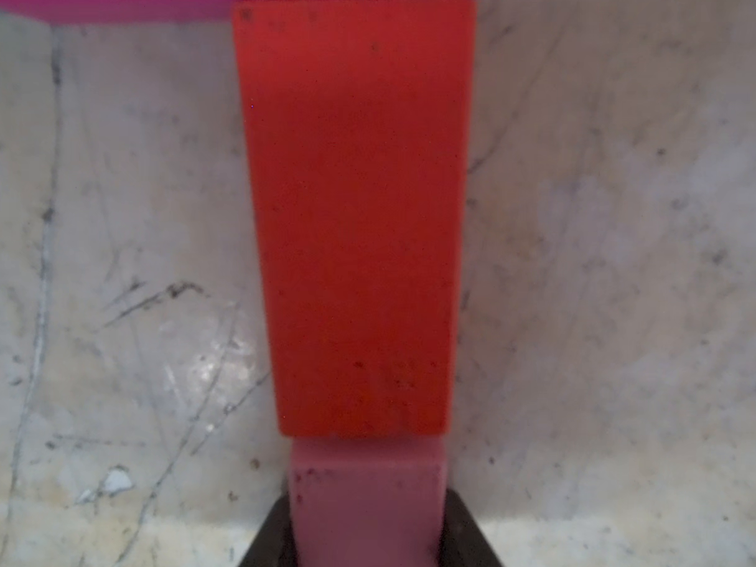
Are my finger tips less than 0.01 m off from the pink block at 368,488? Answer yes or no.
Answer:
no
